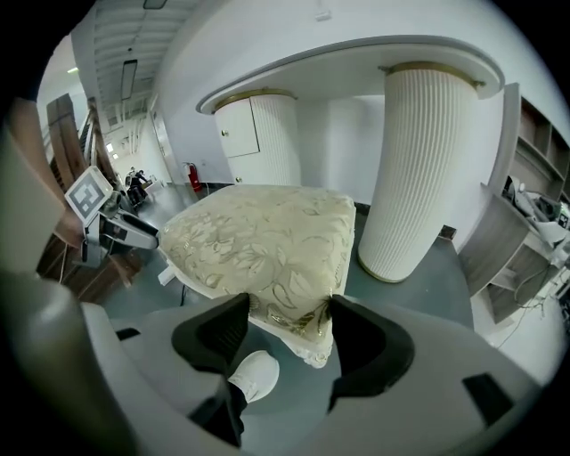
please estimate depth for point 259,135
It's 47.6 centimetres away.
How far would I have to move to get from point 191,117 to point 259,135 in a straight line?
Best guess: 154.5 centimetres.
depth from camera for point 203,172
It's 162.8 centimetres away.
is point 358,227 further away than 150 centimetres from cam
No
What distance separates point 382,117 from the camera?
I'd say 40.6 centimetres.
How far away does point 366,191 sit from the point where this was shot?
Depth: 70.1 centimetres.
